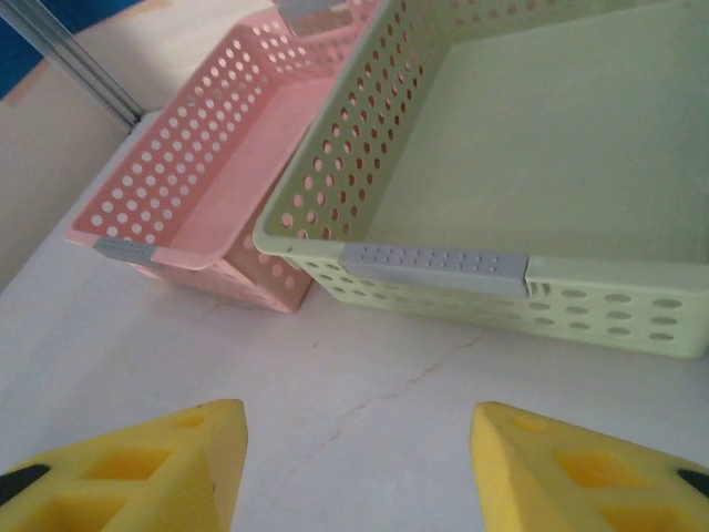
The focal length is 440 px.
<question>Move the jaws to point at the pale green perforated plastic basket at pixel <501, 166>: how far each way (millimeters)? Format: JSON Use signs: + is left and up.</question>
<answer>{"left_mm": -94, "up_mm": 2}</answer>
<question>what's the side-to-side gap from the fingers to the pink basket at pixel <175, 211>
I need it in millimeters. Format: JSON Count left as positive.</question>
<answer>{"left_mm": 178}</answer>
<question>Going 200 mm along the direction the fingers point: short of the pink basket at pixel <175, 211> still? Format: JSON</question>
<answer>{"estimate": true}</answer>
